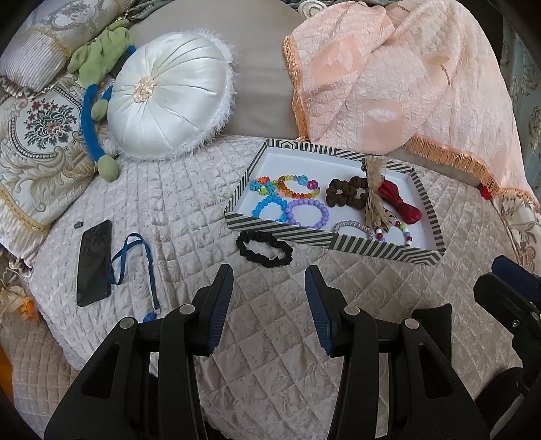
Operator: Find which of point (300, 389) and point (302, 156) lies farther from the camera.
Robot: Point (302, 156)
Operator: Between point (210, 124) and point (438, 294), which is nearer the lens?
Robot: Point (438, 294)
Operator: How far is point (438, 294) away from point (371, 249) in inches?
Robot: 5.3 inches
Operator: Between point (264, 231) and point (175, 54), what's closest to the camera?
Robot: Point (264, 231)
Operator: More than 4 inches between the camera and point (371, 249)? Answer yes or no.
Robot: Yes
